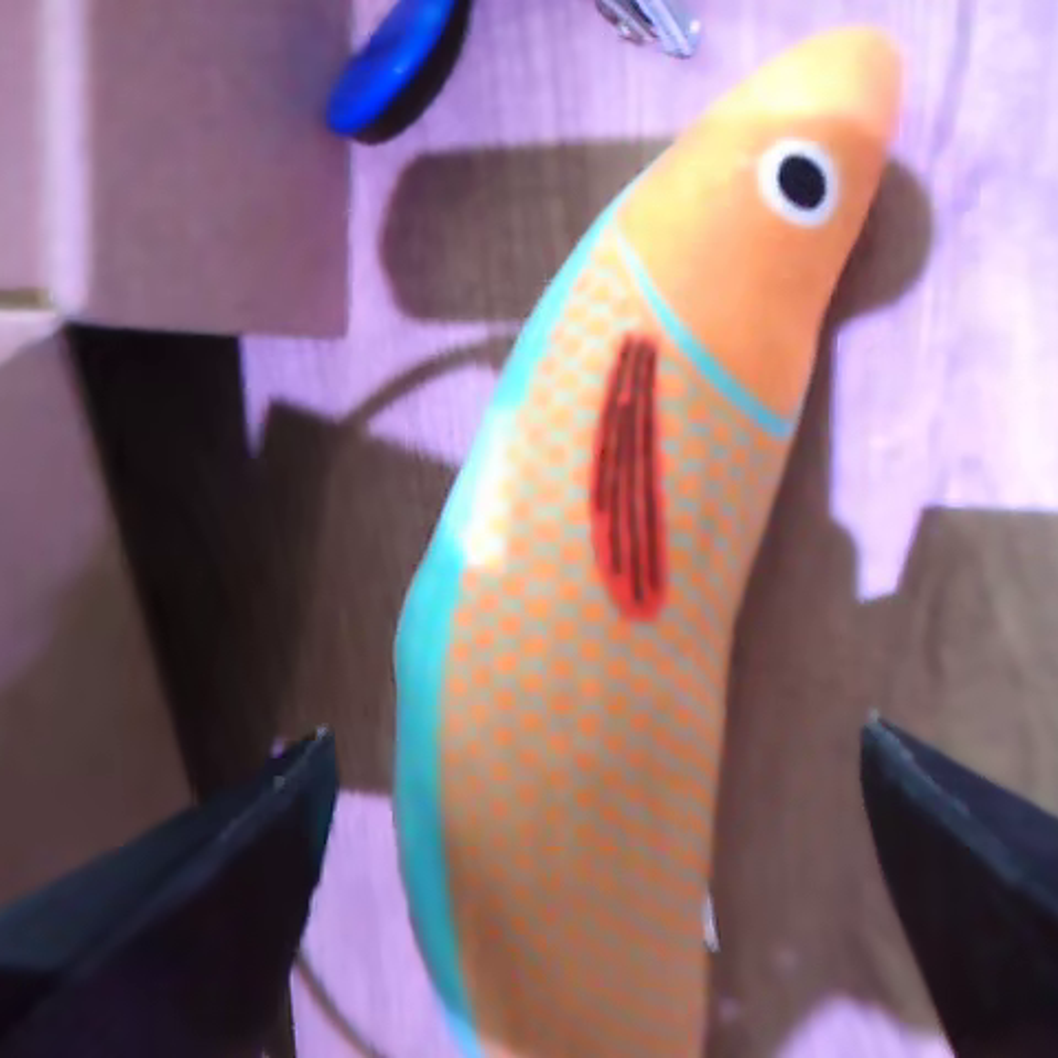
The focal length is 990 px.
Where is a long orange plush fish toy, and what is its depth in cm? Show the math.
Location: (611, 638)
Endpoints: (448, 496), (753, 559)
Size in pixels = √((753 − 448)² + (559 − 496)²) = 311 px
Physical size ≈ 4.6 cm
Distance from the camera = focal length × physical size / size in pixels = 990 × 4.6 / 311 = 14.6 cm
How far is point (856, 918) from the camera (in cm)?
18.2
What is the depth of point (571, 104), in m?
0.178
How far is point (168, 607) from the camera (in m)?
0.227
